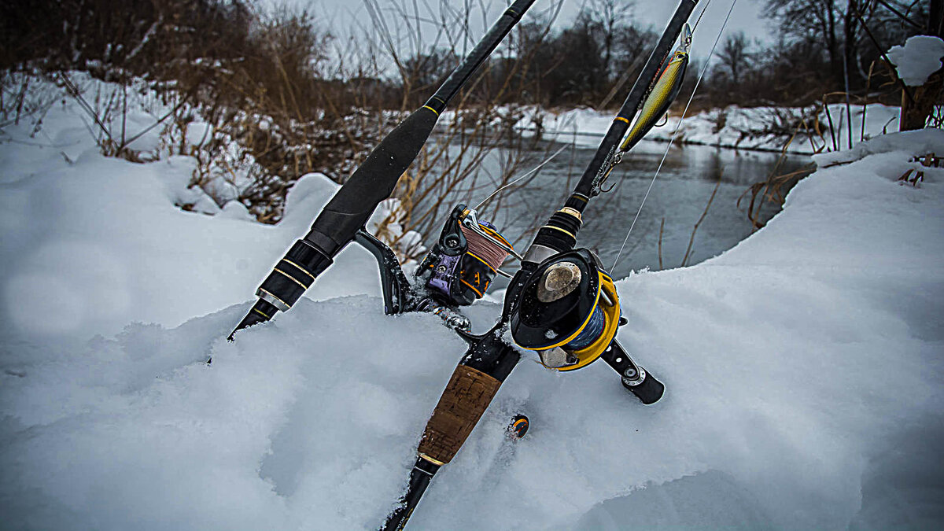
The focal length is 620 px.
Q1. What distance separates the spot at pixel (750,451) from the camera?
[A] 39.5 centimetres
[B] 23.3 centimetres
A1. [A] 39.5 centimetres

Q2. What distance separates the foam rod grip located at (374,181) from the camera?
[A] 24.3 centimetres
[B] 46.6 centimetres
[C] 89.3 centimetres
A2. [B] 46.6 centimetres

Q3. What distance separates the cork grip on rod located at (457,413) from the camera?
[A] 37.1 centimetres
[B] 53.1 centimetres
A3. [A] 37.1 centimetres

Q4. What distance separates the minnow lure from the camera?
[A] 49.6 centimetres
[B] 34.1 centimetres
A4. [A] 49.6 centimetres

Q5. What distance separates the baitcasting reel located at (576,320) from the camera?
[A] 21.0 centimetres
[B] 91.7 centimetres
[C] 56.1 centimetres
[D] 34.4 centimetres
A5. [D] 34.4 centimetres

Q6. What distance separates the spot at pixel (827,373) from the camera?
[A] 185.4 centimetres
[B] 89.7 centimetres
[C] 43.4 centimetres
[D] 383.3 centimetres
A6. [C] 43.4 centimetres

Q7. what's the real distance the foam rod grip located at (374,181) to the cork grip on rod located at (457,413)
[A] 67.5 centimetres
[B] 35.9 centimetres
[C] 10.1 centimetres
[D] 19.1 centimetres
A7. [D] 19.1 centimetres

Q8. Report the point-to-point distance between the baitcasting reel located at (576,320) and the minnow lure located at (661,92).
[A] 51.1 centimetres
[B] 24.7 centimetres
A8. [B] 24.7 centimetres

